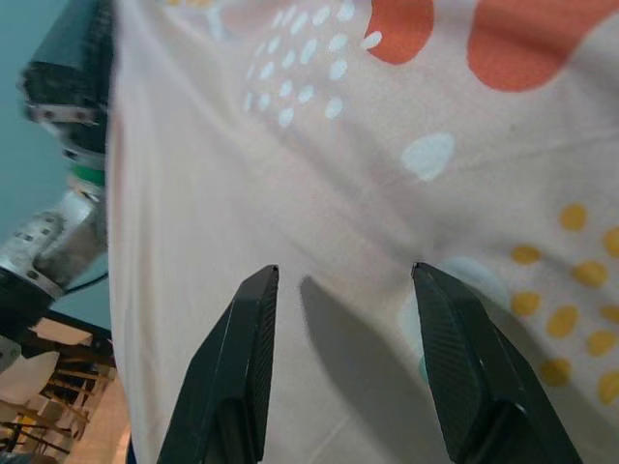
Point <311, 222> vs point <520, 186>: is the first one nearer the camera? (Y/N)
N
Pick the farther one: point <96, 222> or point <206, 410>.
point <96, 222>
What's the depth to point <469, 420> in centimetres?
7.0
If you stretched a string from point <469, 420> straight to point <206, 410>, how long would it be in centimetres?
4.7
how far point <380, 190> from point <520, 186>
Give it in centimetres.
3.8
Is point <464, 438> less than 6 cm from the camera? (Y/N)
N
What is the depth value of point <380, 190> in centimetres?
11.7
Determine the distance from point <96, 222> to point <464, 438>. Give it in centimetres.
30.5
